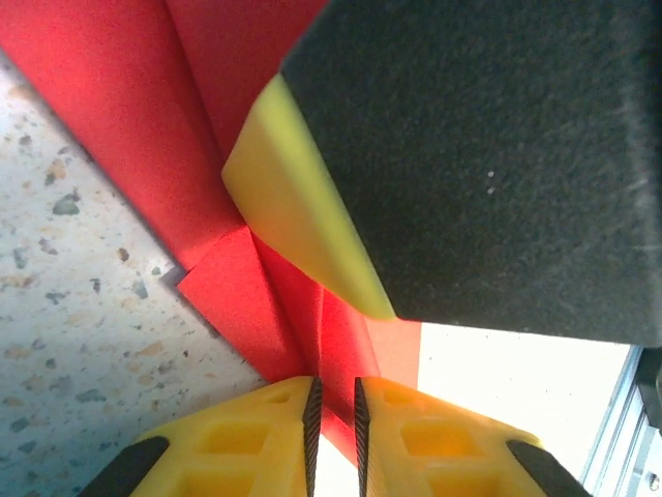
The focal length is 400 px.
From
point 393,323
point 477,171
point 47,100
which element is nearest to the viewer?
point 477,171

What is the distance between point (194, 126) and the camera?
77 millimetres

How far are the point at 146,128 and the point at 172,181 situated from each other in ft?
0.033

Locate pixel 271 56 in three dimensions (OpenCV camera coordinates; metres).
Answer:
(-0.010, -0.032, 0.068)

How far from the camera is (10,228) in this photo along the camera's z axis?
6.1 centimetres

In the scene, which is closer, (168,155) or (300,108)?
(300,108)

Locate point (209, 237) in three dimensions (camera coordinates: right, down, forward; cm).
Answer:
(-2.4, -0.2, 7.9)

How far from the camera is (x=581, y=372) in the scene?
0.634 ft

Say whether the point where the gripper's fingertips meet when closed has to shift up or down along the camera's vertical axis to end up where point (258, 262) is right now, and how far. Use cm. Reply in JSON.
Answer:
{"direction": "up", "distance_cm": 3.1}

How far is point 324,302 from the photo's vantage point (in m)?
0.093

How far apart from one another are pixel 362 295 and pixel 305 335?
39 mm

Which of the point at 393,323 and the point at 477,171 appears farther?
the point at 393,323

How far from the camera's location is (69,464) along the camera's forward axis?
6.7 cm

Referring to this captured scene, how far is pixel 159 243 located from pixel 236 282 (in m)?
0.017

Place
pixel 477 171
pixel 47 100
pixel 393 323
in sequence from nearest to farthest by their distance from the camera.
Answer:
pixel 477 171 → pixel 47 100 → pixel 393 323

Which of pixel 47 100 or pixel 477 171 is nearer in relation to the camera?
pixel 477 171

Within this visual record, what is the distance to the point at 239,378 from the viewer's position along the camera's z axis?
86 mm

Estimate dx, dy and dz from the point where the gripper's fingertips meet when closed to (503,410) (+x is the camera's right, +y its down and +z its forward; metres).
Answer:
(0.064, 0.027, 0.058)

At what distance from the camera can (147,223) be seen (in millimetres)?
73

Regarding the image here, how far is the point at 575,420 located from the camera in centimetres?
19.1

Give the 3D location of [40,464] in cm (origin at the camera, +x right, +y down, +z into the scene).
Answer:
(-4.7, 3.5, 6.5)

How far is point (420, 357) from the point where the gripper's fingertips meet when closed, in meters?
0.038

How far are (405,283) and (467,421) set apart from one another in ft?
0.103

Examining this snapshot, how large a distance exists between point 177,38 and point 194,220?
0.034 meters

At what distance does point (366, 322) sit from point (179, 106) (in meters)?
0.066

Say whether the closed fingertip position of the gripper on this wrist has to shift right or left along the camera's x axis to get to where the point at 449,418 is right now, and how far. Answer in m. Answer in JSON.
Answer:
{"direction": "right", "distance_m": 0.019}

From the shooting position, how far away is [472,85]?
0.126ft
